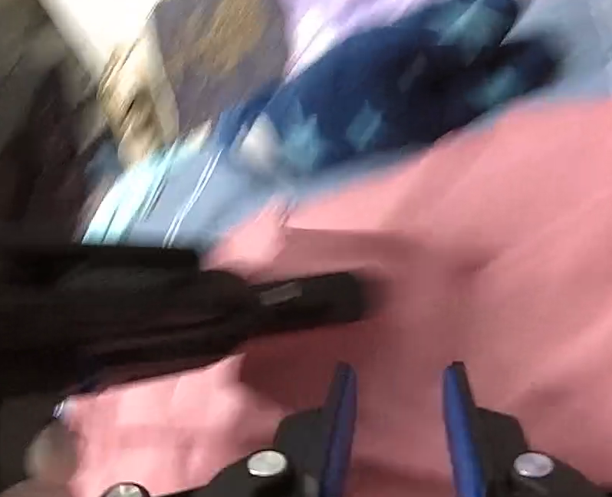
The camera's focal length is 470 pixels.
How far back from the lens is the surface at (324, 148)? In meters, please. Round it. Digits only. 0.37
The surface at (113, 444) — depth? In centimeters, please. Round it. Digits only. 27
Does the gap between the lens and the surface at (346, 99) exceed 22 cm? yes
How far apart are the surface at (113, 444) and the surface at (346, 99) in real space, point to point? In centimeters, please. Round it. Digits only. 28
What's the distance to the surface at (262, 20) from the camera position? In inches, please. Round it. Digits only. 41
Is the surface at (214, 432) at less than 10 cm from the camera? no
